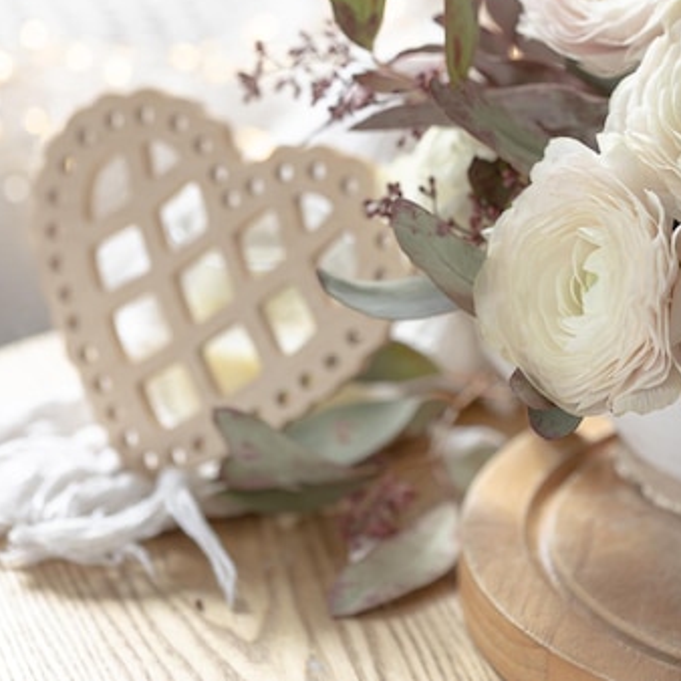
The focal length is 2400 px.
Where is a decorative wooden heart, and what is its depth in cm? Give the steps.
Pixel: (202, 273)
Edges: (61, 135), (323, 397)
Size in the image = √((323 − 61)² + (397 − 135)²) = 371 px
True size ≈ 12.5 cm
Depth = focal length × true size ÷ size in the image = 2400 × 12.5 ÷ 371 = 80.9 cm
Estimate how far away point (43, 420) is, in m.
0.86
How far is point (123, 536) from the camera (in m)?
0.78
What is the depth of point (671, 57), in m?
0.65
